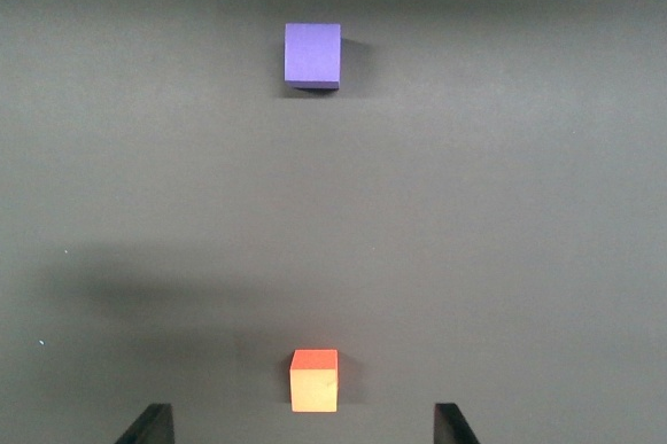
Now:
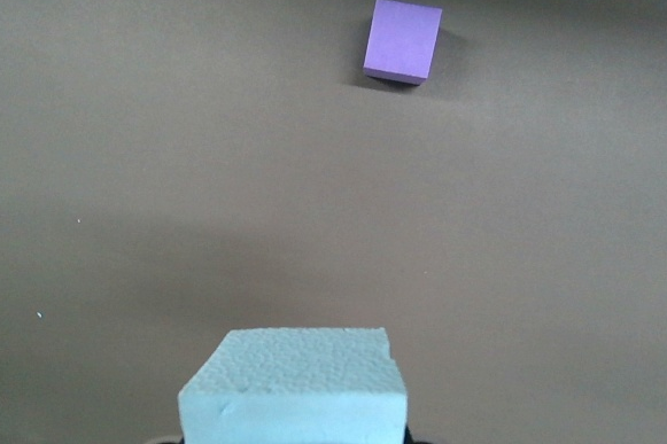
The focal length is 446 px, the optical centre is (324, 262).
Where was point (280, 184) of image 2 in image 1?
[235, 191]
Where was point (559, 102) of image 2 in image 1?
[458, 85]
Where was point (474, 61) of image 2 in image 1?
[380, 62]
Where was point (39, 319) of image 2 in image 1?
[42, 346]
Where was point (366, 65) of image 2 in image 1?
[287, 79]
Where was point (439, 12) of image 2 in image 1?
[337, 26]
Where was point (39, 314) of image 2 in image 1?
[41, 342]
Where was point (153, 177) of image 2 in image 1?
[125, 202]
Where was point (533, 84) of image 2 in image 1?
[433, 73]
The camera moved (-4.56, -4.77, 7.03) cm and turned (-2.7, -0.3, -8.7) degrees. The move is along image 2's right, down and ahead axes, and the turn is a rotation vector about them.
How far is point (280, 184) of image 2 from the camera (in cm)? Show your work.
Same point in image 1: (235, 191)
Lens distortion: small
Without the rotation = (235, 191) rotated by (2.7, 0.3, 8.7) degrees = (250, 157)
Disparity in x = 250 - 280 = -30 px
Pixels from centre = 250 - 324 = -74 px
Depth = (focal length * move right - pixels from centre * move ahead) / disparity = (446 * (-4.56) - (-74) * 7.03) / (-30) = (-2033.76 - (-520.22)) / (-30) = -1513.54 / (-30) = 50.5 cm
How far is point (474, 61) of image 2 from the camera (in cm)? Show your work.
Same point in image 1: (380, 62)
Lens distortion: small
Without the rotation = (380, 62) rotated by (2.7, 0.3, 8.7) degrees = (416, 47)
Disparity in x = 416 - 474 = -58 px
Pixels from centre = 416 - 324 = 92 px
Depth = (focal length * move right - pixels from centre * move ahead) / disparity = (446 * (-4.56) - 92 * 7.03) / (-58) = (-2033.76 - 646.76) / (-58) = -2680.52 / (-58) = 46.2 cm
